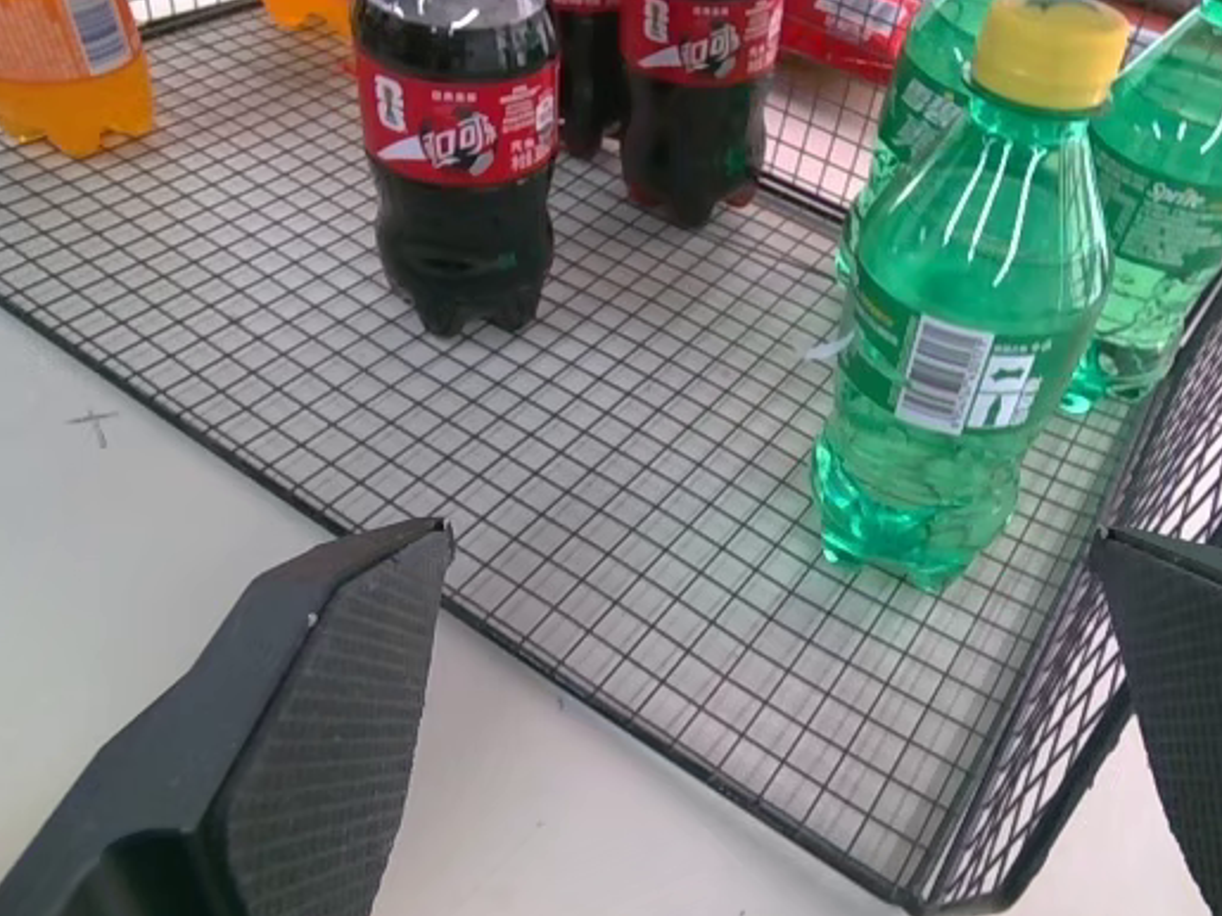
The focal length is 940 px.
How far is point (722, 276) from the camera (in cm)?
39.2
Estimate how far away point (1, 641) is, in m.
0.240
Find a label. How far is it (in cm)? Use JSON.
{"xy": [440, 131], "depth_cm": 27.5}
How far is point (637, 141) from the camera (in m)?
0.375
